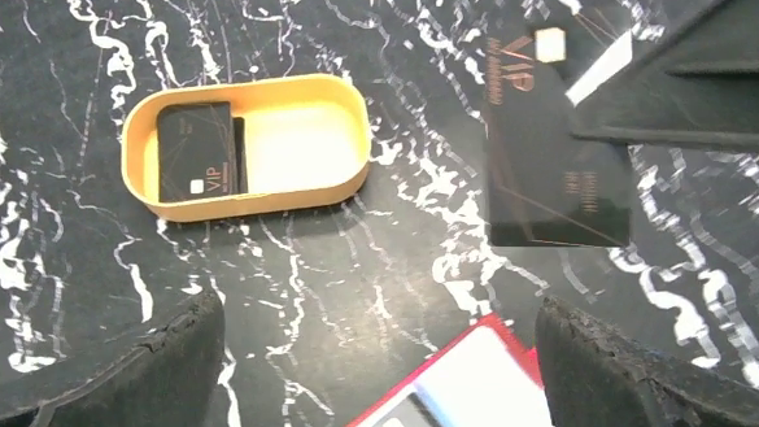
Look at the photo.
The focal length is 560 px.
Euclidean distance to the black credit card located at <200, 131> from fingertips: 35cm.
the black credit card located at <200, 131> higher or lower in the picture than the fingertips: Higher.
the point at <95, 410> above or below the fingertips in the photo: Below.
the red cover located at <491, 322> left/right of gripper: Right.
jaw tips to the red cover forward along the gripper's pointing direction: 15cm.
